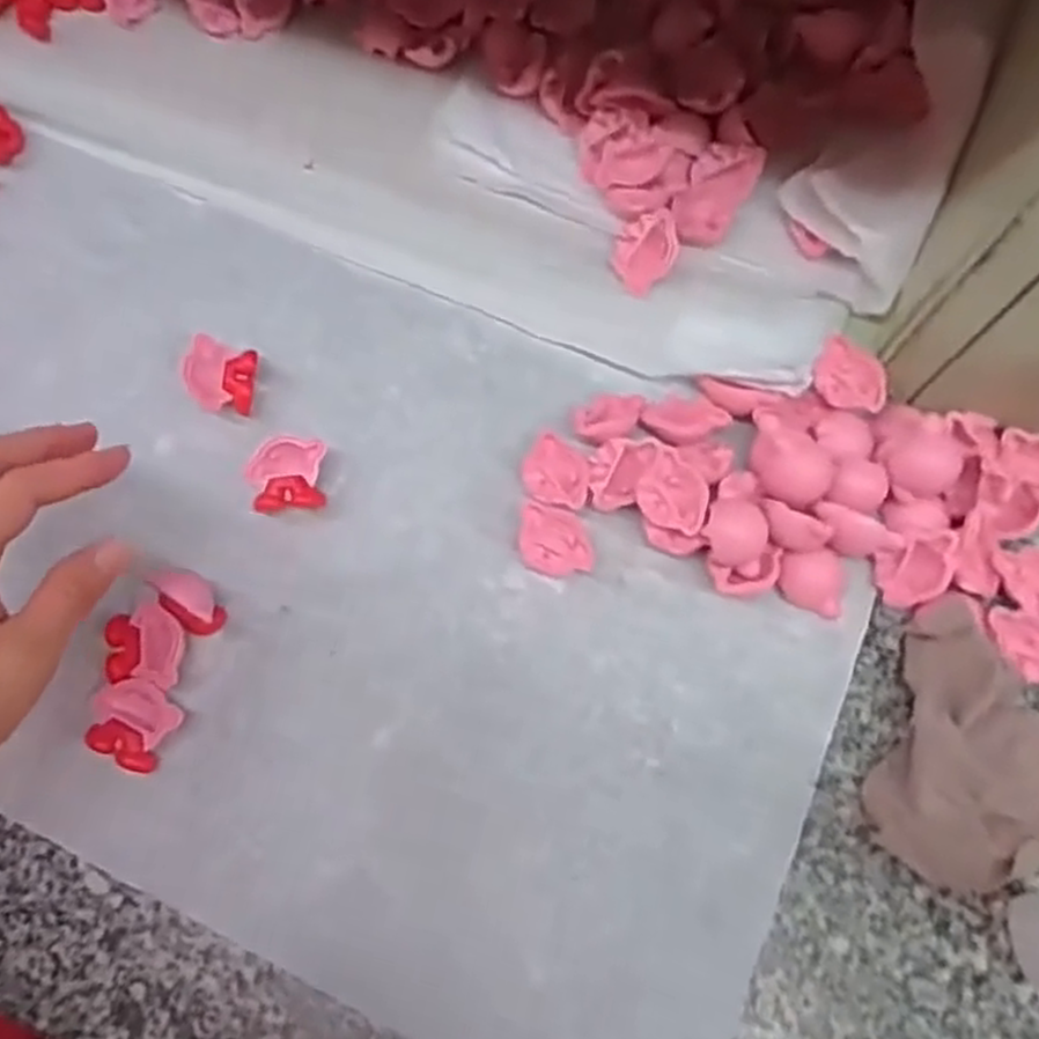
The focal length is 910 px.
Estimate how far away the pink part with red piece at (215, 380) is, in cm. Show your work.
Edge pixels: (181, 368), (256, 380)
Physical size ~ 3.6 cm
Size in pixels = sqrt((256 - 181)**2 + (380 - 368)**2) = 76 px
Distance from the camera = focal length * physical size / size in pixels = 910 * 3.6 / 76 = 43.1 cm
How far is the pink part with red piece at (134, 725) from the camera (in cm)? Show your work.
Edge pixels: (153, 680), (109, 755)
Physical size ~ 3.6 cm
Size in pixels = sqrt((153 - 109)**2 + (755 - 680)**2) = 87 px
Distance from the camera = focal length * physical size / size in pixels = 910 * 3.6 / 87 = 37.7 cm
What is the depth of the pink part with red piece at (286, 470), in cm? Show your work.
Edge pixels: (245, 475), (319, 475)
Physical size ~ 3.3 cm
Size in pixels = 319 - 245 = 74 px
Distance from the camera = focal length * physical size / size in pixels = 910 * 3.3 / 74 = 40.6 cm
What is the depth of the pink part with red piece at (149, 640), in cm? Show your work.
Edge pixels: (157, 599), (157, 686)
Physical size ~ 3.7 cm
Size in pixels = 686 - 599 = 87 px
Distance from the camera = focal length * physical size / size in pixels = 910 * 3.7 / 87 = 38.7 cm
